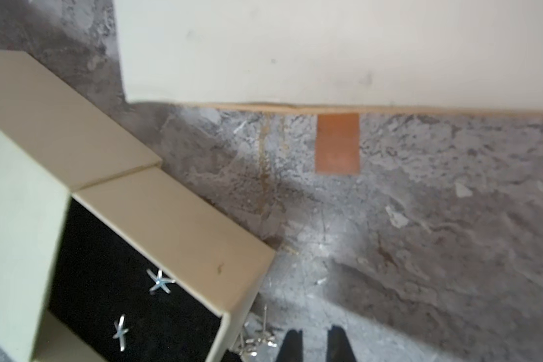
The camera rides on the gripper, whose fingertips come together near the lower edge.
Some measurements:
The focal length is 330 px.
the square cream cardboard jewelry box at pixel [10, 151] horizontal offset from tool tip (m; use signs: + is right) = -0.091
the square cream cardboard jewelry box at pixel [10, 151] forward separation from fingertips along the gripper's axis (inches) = 1.0
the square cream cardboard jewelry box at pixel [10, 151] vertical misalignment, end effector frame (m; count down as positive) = -0.047
